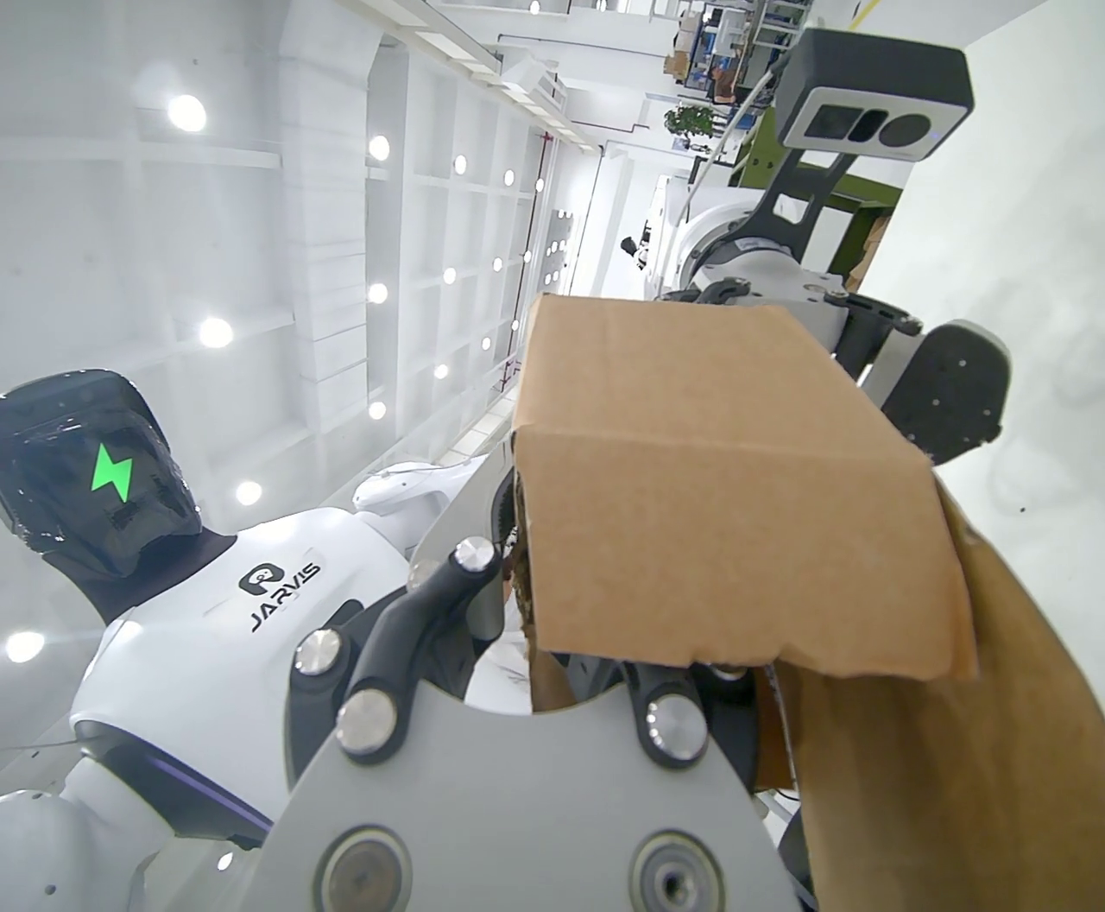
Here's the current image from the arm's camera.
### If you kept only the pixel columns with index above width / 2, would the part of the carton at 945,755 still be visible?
yes

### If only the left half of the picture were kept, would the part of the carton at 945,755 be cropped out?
yes

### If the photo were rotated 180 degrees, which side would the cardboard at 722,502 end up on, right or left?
left

